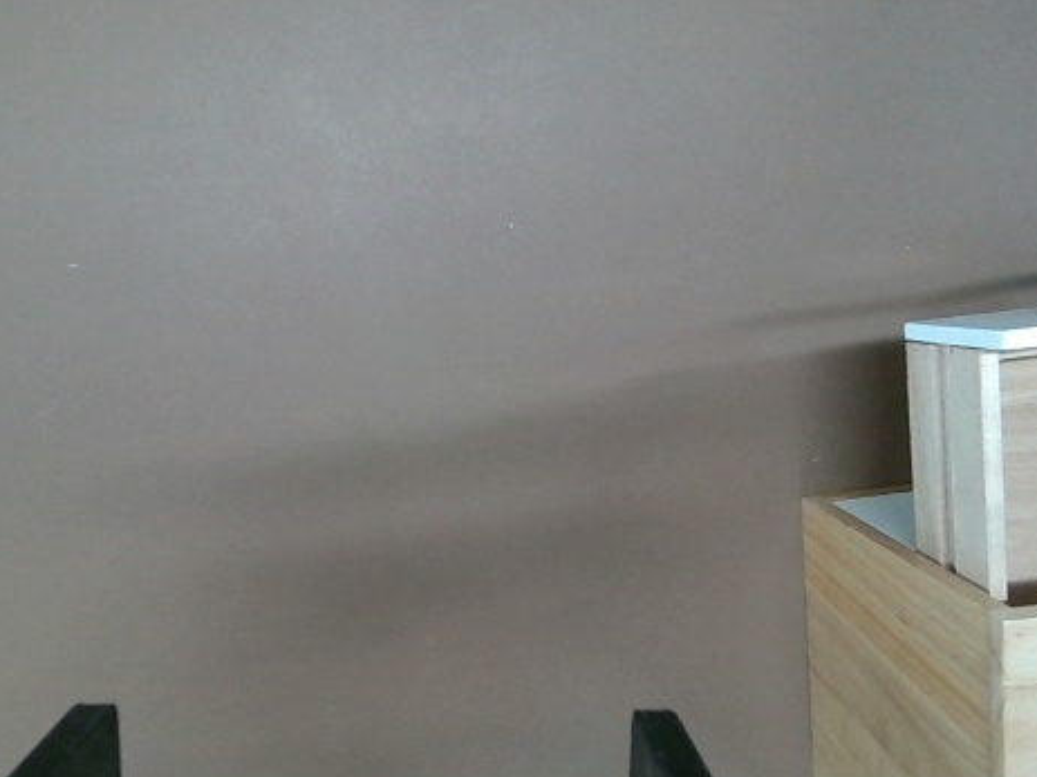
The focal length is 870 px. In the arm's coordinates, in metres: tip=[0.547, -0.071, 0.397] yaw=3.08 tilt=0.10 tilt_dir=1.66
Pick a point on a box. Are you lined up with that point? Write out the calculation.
Box: pixel (1024, 399)
Spot straight below the gripper: (407, 380)
Gap right in the image ≈ 0.321 m
Gap up in the image ≈ 0.002 m
Image right, in the arm's axes = (cos(yaw), sin(yaw)) = (cos(3.08), sin(3.08)) = (-0.998, 0.062)
Image up, in the arm's axes = (-sin(yaw), cos(yaw)) = (-0.062, -0.998)
Move = gap right × image right + gap up × image up = 0.321 × (-0.998, 0.062) + 0.002 × (-0.062, -0.998) = (-0.320, 0.018) m
Target = tip + move = (0.547, -0.071) + (-0.320, 0.018) = (0.227, -0.053) m
Distance to move = √((-0.320)² + 0.018²) = 0.321 m
Lined up (within 0.02 m)? 0.321 ≥ 0.02, so no
